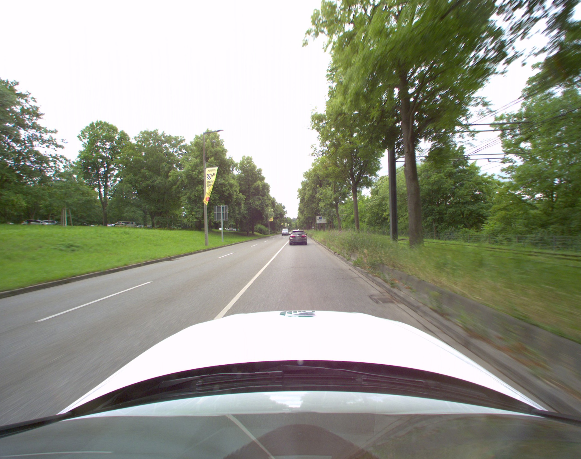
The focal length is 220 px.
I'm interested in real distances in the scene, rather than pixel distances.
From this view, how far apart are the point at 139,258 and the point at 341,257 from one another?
34.7 feet

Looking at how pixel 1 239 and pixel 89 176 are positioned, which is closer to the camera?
pixel 1 239

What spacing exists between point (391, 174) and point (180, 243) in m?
18.2

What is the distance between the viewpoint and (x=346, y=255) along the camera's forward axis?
11113 mm

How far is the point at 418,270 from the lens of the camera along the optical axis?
510 cm

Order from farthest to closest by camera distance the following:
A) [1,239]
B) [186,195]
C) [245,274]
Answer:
[186,195], [1,239], [245,274]

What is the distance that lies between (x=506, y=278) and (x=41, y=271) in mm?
12614

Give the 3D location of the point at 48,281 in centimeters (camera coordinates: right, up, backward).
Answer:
(-791, -170, -699)

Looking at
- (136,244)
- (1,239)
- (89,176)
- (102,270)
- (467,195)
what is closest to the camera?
(102,270)

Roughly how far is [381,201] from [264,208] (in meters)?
25.8

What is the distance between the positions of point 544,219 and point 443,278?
2326 cm

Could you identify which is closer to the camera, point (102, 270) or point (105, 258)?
point (102, 270)

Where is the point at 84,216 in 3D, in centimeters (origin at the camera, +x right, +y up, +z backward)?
(-3281, 181, -3401)

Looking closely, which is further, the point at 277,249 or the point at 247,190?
the point at 247,190

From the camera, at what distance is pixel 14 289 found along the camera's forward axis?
241 inches

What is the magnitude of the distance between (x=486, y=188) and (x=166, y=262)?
3624cm

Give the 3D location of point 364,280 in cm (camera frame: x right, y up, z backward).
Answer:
(207, -152, -642)

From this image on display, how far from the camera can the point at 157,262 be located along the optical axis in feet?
40.0

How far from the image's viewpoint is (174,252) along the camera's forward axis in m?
14.6

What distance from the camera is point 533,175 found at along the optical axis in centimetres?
1675

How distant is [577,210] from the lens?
15.5 meters

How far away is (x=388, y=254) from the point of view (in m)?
6.26

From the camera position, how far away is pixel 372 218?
191 ft
